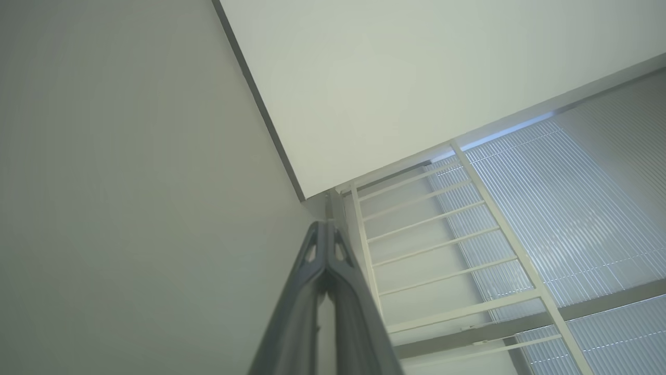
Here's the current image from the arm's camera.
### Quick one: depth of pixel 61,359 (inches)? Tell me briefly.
Pixel 61,359 is at a depth of 14.9 inches.

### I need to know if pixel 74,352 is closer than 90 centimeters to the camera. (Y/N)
Y

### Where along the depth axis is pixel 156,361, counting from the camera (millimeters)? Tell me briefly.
From the viewpoint of this photo, pixel 156,361 is 517 millimeters away.

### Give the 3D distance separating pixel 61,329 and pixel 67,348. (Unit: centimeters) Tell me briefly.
The real-world distance between pixel 61,329 and pixel 67,348 is approximately 3.6 centimeters.

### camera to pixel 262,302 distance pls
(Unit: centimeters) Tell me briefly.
The z-distance from the camera to pixel 262,302 is 86.9 centimeters.

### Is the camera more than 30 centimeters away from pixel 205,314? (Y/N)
Y

